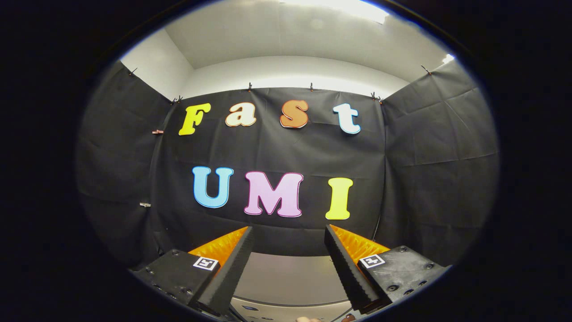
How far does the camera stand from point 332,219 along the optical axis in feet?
2.700

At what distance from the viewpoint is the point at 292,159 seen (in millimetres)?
907

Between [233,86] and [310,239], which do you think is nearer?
[310,239]

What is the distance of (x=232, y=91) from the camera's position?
102.9 centimetres

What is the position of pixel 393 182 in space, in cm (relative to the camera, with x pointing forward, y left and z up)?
(78.0, -67.8, -11.4)

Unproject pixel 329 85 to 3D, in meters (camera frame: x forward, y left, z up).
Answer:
(1.153, -0.369, 0.885)

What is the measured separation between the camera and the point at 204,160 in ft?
2.961

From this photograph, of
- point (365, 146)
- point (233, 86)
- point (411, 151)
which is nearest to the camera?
point (411, 151)

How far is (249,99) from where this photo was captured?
100.8 cm

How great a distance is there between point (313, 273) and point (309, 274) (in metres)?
0.013

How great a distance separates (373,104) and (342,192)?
0.875 metres

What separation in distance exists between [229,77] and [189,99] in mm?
488

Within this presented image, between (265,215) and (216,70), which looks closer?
(265,215)

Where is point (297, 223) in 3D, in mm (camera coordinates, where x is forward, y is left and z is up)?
(824, -43, -390)

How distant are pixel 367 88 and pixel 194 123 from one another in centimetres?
170.6

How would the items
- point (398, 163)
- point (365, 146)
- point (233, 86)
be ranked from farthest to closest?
point (233, 86) → point (365, 146) → point (398, 163)

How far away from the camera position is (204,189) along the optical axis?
2.828ft

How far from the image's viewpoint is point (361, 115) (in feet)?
3.122

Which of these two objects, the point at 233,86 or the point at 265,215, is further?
the point at 233,86

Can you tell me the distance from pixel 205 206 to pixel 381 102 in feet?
5.461

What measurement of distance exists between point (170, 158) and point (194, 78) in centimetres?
127.9

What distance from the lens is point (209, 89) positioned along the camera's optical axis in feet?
3.636

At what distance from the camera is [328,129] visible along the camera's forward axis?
36.51 inches
